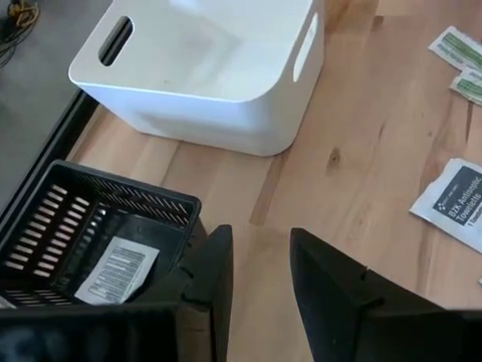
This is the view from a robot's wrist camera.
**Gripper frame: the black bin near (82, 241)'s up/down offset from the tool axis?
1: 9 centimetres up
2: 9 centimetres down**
2: 9 centimetres down

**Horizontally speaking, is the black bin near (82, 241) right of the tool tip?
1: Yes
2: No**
2: No

